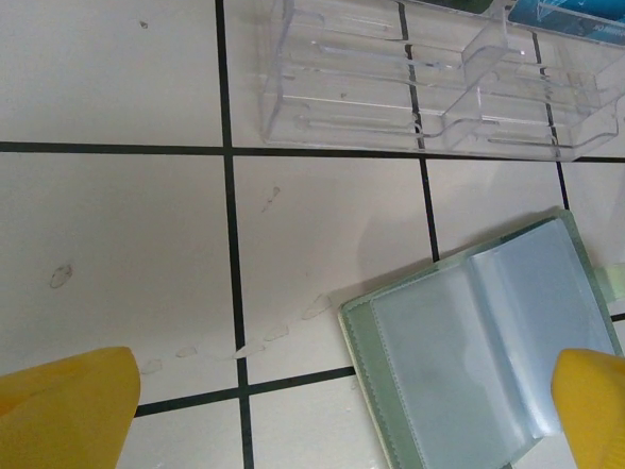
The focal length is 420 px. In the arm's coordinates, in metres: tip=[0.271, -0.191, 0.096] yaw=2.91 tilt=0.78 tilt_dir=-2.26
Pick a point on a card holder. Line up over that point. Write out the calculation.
Card holder: at (484, 357)
Where the gripper would land: (257, 342)
Offset right in the image ≈ 0.108 m
Offset up in the image ≈ -0.010 m
Image right, in the arm's axes = (cos(yaw), sin(yaw)) = (cos(2.91), sin(2.91)) = (-0.973, 0.230)
Image up, in the arm's axes = (-sin(yaw), cos(yaw)) = (-0.230, -0.973)
Move = offset right × image right + offset up × image up = 0.108 × (-0.973, 0.230) + (-0.010) × (-0.230, -0.973) = (-0.103, 0.035) m
Goal = tip + move = (0.271, -0.191) + (-0.103, 0.035) = (0.168, -0.156) m
Distance to move = √((-0.103)² + 0.035²) = 0.109 m
Lined up before the move (within 0.02 m)? 0.109 ≥ 0.02, so no
